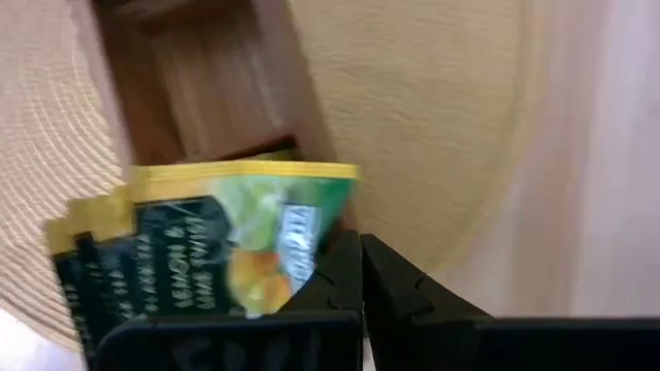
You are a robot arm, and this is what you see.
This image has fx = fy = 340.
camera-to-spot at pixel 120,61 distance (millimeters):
153
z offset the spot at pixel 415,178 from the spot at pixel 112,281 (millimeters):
61
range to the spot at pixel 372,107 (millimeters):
168
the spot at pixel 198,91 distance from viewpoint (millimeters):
178
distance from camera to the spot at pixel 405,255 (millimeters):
169
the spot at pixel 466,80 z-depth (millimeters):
163
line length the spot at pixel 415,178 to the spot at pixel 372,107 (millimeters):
42
